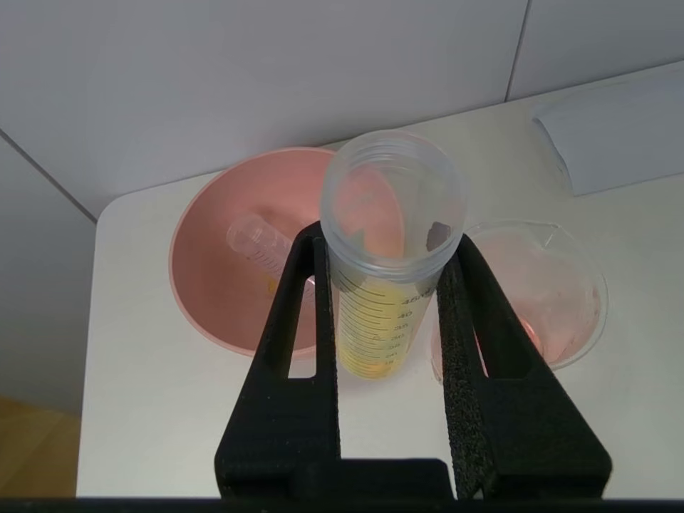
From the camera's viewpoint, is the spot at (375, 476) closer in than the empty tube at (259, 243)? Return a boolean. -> true
